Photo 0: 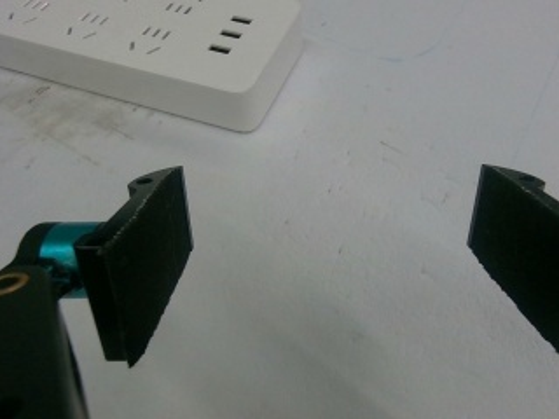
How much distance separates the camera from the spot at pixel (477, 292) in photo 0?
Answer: 159 millimeters.
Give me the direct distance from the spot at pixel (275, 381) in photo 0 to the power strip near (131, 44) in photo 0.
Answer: 189 millimeters.
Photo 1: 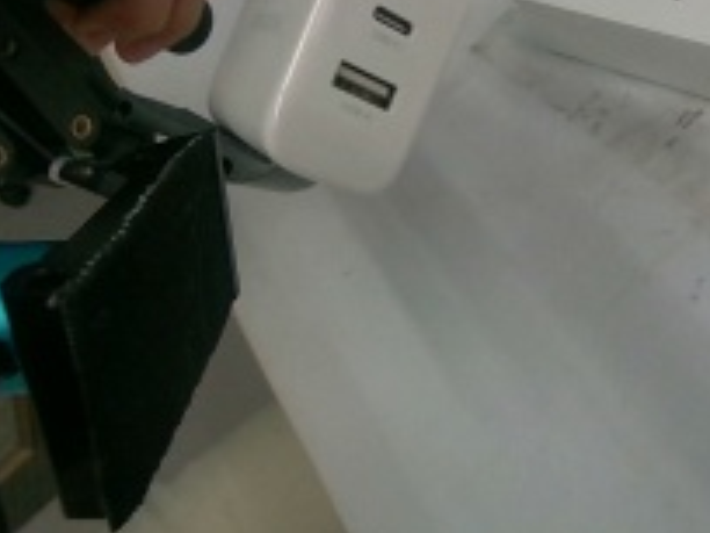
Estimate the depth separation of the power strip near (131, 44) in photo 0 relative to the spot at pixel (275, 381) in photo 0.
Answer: 66 millimeters.
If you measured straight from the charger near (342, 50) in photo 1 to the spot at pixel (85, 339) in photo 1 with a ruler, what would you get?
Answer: 77 millimeters.
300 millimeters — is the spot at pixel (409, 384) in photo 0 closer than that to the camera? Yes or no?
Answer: Yes.
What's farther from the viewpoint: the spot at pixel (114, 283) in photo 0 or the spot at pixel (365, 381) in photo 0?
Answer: The spot at pixel (365, 381) in photo 0.
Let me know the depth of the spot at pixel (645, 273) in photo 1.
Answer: 213 millimeters.
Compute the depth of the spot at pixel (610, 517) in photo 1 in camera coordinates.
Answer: 191 millimeters.
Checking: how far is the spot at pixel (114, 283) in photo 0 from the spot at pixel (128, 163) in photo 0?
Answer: 146 millimeters.
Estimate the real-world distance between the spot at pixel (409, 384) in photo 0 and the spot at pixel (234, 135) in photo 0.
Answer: 150 millimeters.
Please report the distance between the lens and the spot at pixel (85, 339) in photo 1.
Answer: 79 millimeters.
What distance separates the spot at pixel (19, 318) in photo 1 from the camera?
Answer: 77 millimeters.
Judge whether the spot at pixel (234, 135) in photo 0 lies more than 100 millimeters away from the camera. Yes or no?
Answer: Yes.
